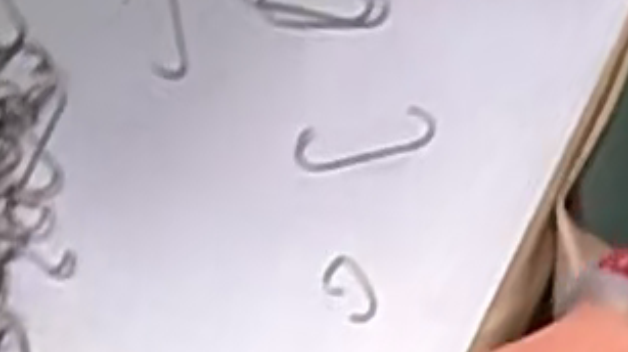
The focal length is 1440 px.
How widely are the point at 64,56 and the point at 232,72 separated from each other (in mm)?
61

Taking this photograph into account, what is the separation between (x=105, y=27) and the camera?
1.692 ft

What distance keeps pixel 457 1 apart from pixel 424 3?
12 mm

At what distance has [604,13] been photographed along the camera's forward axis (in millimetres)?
526

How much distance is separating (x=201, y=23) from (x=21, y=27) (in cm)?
6.5

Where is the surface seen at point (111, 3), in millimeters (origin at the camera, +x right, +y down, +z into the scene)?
(-73, -63, 526)

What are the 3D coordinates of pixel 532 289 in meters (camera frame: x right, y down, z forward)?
(0.074, 0.039, 0.486)

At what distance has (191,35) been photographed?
1.691ft

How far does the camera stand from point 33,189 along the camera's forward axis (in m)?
0.493

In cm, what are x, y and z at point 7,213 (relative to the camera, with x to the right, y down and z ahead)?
(-10.4, 1.3, 49.0)

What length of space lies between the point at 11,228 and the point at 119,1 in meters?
0.095

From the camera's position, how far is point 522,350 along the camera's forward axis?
0.418 m

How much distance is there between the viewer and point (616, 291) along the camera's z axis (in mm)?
417

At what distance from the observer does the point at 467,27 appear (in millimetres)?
525

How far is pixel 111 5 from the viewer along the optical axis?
1.729ft

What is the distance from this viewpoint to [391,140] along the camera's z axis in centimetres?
50.3
